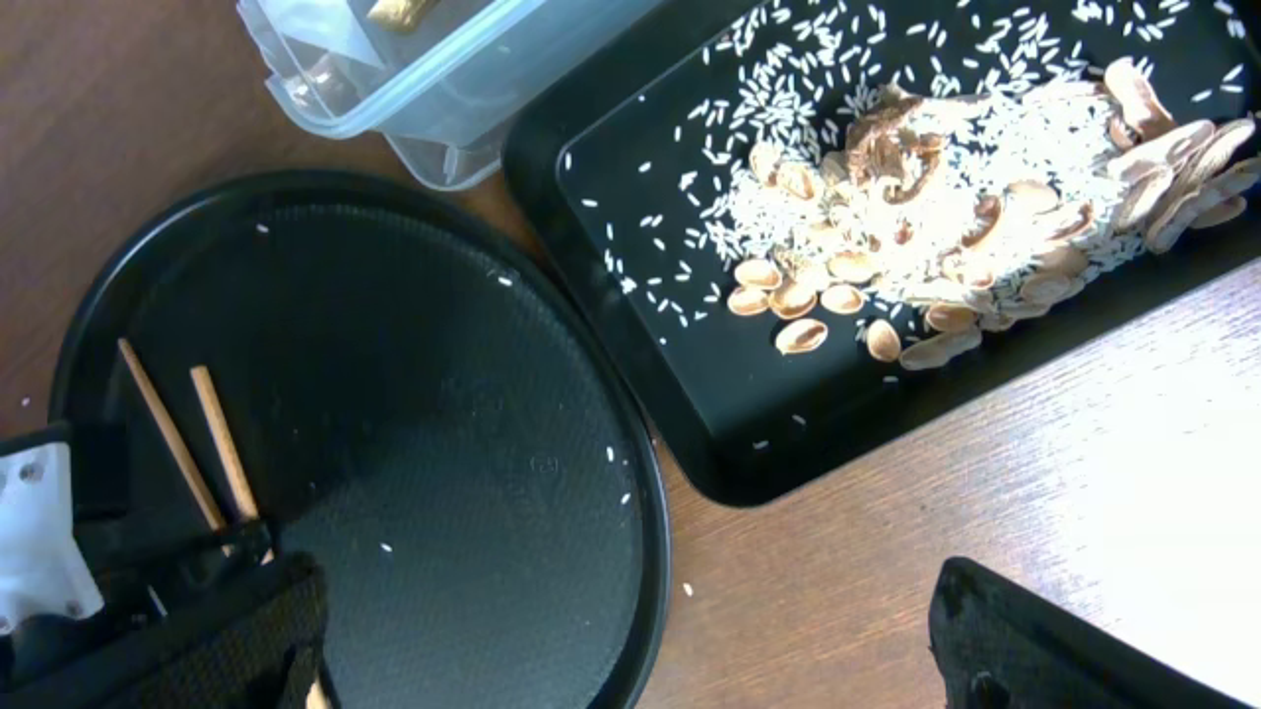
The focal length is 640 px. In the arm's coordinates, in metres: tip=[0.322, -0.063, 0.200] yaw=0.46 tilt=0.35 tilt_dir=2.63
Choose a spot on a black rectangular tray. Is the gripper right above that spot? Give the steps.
Black rectangular tray: pixel (730, 394)
Going straight down, the gripper lands at: (720, 369)
Gap right in the image ~ 0.004 m
Gap up in the image ~ -0.012 m
Image right, in the arm's axes = (cos(yaw), sin(yaw)) = (cos(0.46), sin(0.46)) = (0.896, 0.444)
Image up, in the arm's axes = (-sin(yaw), cos(yaw)) = (-0.444, 0.896)
Move = gap right * image right + gap up * image up = 0.004 * (0.896, 0.444) + (-0.012) * (-0.444, 0.896) = (0.009, -0.009) m
New position = tip + move = (0.322, -0.063) + (0.009, -0.009) = (0.331, -0.072) m
Distance to move = sqrt(0.009**2 + (-0.009)**2) = 0.013 m
Lined up (within 0.02 m)? 0.013 < 0.02, so yes
